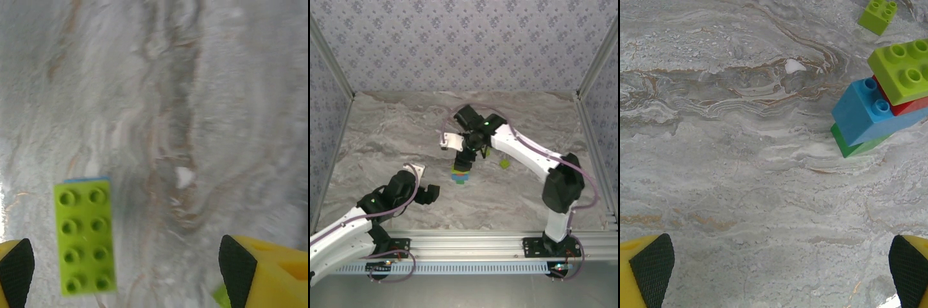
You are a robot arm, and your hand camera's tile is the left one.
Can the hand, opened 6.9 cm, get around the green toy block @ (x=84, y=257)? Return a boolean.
True
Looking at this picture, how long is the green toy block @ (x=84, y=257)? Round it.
6 cm.
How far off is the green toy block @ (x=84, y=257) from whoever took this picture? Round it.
14 cm.
